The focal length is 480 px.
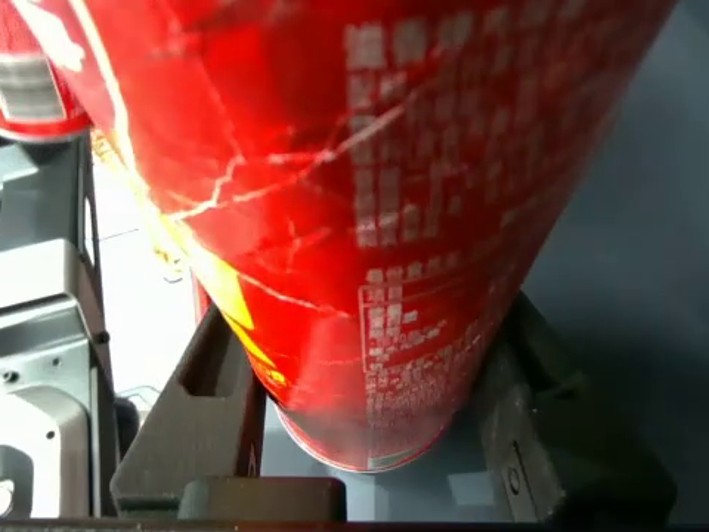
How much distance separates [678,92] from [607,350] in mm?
162

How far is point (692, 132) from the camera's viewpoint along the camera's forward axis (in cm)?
25.8

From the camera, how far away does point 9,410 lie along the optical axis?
12.78 inches

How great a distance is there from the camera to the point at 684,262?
0.22 meters

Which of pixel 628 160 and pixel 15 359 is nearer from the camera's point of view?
pixel 628 160

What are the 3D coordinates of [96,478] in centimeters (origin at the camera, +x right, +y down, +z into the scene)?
(-17.1, 14.1, 31.7)

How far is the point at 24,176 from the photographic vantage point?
16.09 inches

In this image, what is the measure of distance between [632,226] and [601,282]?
3.5 centimetres

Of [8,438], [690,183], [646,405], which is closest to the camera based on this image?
[646,405]

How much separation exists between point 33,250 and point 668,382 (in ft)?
1.36

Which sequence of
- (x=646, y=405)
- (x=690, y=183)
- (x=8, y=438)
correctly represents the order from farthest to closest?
(x=8, y=438) → (x=690, y=183) → (x=646, y=405)

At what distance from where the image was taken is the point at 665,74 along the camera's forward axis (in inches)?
11.08

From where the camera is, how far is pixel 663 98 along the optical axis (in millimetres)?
273

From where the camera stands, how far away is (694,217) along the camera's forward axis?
0.767 ft

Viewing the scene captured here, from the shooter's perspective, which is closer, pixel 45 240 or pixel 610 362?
pixel 610 362

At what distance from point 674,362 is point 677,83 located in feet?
0.54

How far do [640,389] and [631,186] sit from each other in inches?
4.02

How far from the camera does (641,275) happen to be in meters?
0.22

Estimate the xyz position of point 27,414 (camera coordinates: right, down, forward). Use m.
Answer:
(-0.223, 0.101, 0.323)

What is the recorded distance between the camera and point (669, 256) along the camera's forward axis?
22.5 centimetres

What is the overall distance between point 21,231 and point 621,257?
0.42 meters

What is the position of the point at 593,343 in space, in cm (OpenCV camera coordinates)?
(9.8, 3.2, 20.8)
